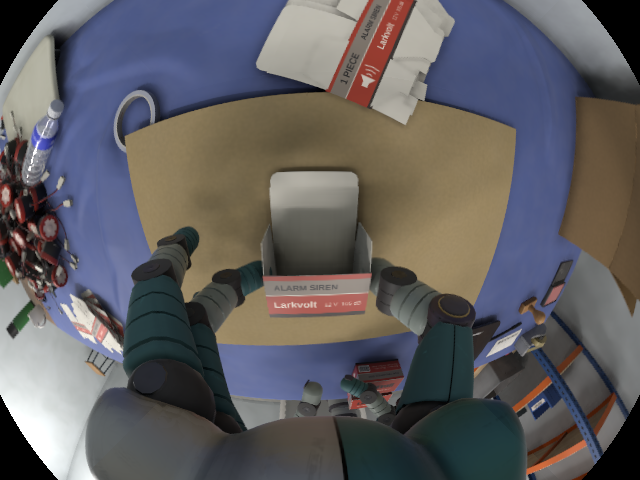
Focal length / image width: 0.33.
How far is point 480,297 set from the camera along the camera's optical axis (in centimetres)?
30.8

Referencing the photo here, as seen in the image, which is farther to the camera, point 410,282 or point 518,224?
point 518,224

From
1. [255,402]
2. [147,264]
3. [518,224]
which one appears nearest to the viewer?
[147,264]

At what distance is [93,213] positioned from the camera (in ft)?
0.665

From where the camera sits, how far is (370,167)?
19.9 centimetres

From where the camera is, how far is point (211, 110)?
0.162 meters

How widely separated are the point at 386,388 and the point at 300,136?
438 mm

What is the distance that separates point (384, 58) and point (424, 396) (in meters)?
0.251

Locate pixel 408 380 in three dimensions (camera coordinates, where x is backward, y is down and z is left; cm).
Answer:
(-8.4, 7.0, -4.4)

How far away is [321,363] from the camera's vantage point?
1.145 feet

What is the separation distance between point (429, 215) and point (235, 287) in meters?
0.216

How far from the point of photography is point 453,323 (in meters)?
0.103

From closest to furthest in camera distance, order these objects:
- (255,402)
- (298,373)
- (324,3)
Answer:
(324,3)
(298,373)
(255,402)

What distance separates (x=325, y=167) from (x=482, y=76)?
245 millimetres

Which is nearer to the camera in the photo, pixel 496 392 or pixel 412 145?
pixel 412 145

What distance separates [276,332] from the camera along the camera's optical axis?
290mm

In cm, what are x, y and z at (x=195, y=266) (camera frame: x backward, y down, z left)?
(-23.4, 3.3, 15.5)

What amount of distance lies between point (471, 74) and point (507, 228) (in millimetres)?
235

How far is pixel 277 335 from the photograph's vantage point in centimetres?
29.3

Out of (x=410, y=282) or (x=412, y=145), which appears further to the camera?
(x=412, y=145)

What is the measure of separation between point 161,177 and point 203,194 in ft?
0.192

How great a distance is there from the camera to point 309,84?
0.170 meters

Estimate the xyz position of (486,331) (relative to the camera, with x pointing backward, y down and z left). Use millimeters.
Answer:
(-334, 197, -359)
